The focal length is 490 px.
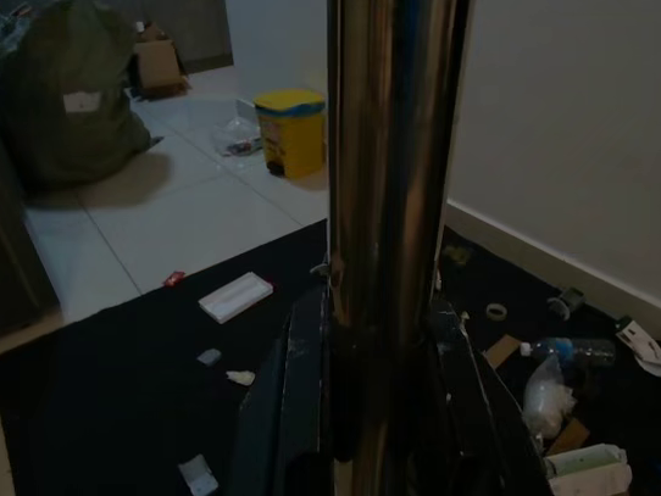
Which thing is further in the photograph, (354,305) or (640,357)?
(640,357)

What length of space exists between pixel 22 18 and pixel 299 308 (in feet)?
5.590

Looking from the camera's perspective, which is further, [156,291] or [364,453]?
[156,291]

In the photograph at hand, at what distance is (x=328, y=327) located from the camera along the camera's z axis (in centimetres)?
8.3

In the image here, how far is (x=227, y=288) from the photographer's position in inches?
46.46

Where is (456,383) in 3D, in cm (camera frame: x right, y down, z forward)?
(1.9, 2.0, 7.2)

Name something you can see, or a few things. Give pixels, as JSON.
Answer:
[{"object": "yellow bin", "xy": [290, 129]}]

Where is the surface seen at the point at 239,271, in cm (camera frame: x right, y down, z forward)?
(-23.1, 5.9, 124.2)

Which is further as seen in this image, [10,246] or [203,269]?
[203,269]

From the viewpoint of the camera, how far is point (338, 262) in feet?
0.249

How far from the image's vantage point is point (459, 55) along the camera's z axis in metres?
0.064

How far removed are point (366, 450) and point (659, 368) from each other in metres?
1.068

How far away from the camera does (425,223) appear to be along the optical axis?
2.73 inches

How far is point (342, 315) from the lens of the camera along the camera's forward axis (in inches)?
3.08

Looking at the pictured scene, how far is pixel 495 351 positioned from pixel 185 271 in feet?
2.517

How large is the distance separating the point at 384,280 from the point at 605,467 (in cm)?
86.7

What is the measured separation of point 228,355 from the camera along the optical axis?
1.009 m

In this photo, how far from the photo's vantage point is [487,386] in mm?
77
